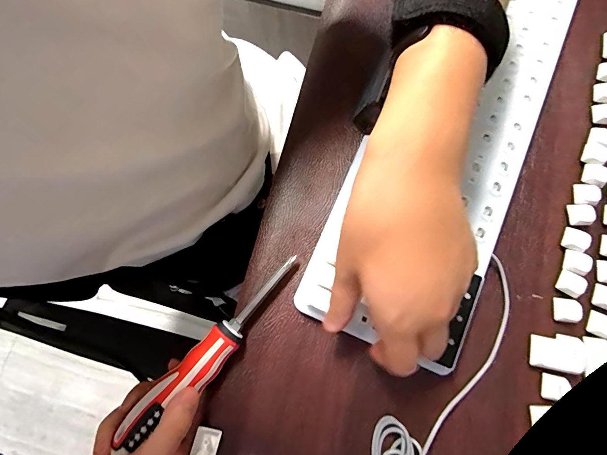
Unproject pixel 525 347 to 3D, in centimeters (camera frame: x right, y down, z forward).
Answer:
(17.5, 9.4, 26.5)

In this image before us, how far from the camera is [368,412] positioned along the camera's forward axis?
0.259 metres

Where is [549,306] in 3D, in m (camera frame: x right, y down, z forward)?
(0.199, 0.064, 0.272)

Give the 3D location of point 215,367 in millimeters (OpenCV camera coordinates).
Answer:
(-64, 101, 242)

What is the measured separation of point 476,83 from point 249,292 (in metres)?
0.216

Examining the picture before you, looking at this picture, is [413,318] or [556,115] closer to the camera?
[413,318]

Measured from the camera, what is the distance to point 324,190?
29.8cm

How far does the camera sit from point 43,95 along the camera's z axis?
0.155m

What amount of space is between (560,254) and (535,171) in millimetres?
76

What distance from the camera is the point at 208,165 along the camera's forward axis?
31.6cm

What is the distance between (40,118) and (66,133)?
0.014m

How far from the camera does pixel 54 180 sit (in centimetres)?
18.4

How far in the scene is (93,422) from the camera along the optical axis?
0.954 metres

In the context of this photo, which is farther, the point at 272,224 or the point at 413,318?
the point at 272,224

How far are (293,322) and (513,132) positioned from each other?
24.4 cm

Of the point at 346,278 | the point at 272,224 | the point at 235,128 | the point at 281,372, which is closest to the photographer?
the point at 346,278

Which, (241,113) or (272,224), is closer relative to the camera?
(272,224)

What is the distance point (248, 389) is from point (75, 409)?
3.390 ft

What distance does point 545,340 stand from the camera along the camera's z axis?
263mm

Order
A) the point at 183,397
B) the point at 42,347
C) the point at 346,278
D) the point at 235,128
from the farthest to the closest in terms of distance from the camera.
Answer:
the point at 42,347 > the point at 235,128 > the point at 183,397 > the point at 346,278

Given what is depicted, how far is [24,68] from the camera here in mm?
143

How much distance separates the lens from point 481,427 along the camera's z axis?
0.256 m

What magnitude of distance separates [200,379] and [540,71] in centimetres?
37.9
